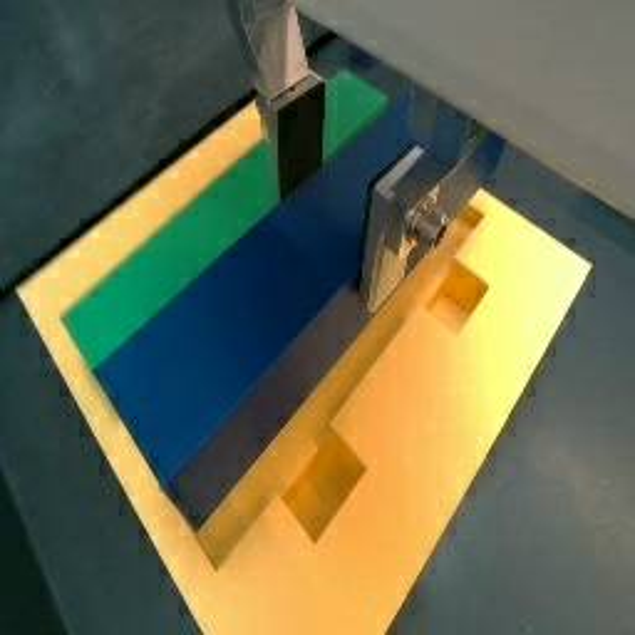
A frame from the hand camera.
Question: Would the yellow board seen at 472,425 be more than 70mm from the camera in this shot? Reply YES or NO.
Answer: YES

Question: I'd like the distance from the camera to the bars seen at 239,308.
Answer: around 120mm

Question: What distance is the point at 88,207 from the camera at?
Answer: around 309mm

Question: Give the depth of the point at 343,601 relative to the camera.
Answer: around 149mm

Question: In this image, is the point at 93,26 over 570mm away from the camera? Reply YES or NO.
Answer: NO

